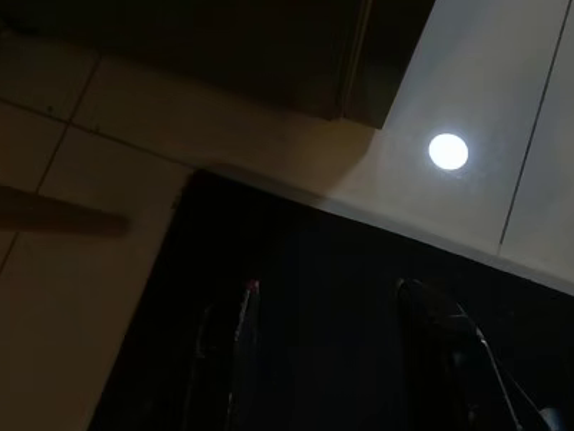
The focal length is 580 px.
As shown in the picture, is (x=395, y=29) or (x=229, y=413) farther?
(x=395, y=29)

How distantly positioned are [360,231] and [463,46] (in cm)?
30.2

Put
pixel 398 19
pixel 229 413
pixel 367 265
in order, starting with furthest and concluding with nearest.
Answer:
pixel 367 265, pixel 398 19, pixel 229 413

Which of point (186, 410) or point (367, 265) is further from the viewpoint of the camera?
point (367, 265)

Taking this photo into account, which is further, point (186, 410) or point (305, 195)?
point (305, 195)

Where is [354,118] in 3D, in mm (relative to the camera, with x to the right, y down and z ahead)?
(84, -121, 723)

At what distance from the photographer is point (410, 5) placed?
0.475 m

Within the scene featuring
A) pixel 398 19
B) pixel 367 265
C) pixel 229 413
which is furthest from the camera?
pixel 367 265

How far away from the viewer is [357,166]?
761mm

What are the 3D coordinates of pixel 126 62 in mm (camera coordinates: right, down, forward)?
(-230, -219, 827)

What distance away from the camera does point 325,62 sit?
2.022ft

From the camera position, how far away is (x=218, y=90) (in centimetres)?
81.1

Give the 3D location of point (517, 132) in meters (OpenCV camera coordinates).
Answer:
(0.309, -0.111, 0.771)

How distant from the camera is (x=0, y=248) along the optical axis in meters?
0.758

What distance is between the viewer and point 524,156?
76.3 cm

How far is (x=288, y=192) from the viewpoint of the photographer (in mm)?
760

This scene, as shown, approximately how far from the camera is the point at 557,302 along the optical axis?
28.05 inches

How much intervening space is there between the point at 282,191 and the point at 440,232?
0.210m

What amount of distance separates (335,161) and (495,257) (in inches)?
9.42

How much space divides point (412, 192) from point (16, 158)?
542 mm

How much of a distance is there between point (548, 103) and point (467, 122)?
11.9 centimetres

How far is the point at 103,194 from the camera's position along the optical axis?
775mm

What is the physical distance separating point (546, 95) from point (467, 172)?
0.164m
